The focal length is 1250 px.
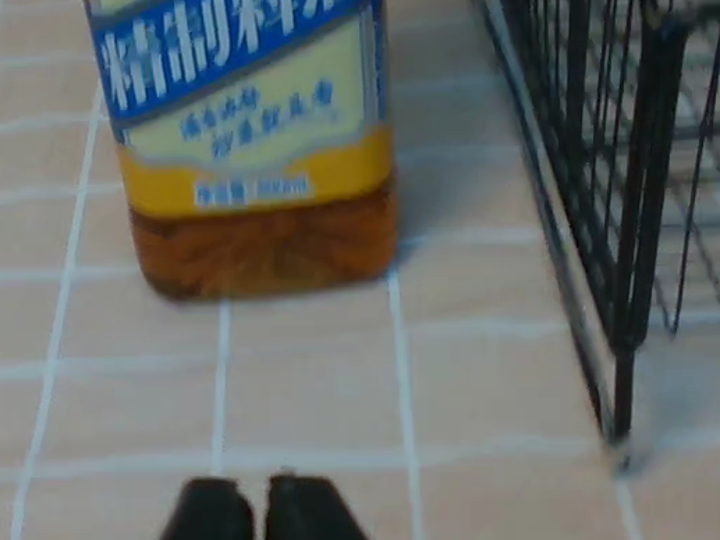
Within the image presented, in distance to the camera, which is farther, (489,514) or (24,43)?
(24,43)

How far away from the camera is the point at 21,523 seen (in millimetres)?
298

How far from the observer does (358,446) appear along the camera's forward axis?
0.31 meters

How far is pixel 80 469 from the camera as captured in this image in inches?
12.22

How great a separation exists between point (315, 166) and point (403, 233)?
5.2 cm

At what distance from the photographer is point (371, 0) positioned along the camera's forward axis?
307 mm

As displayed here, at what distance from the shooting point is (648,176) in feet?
0.83

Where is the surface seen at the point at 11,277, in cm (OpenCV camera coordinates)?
(-10.4, 0.2, 36.8)

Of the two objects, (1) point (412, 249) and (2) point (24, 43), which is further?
(2) point (24, 43)

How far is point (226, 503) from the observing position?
0.349 ft

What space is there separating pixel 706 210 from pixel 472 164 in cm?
7.1

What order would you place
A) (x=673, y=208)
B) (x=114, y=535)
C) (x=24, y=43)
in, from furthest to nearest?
(x=24, y=43) → (x=673, y=208) → (x=114, y=535)

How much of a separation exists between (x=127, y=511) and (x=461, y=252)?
0.410ft

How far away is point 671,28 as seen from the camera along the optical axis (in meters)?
0.23

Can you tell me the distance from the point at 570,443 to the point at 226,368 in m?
0.09

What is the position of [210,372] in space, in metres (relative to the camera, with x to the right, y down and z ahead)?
(-0.040, 0.028, 0.335)

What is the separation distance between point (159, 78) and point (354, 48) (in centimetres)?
4.9

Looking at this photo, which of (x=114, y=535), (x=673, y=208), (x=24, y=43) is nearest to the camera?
(x=114, y=535)

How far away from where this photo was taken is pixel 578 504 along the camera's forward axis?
0.30 metres

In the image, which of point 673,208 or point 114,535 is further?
point 673,208

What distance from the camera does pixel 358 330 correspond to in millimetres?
345

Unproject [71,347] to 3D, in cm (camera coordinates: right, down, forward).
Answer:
(-8.0, 2.2, 34.4)

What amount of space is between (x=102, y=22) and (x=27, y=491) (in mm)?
117
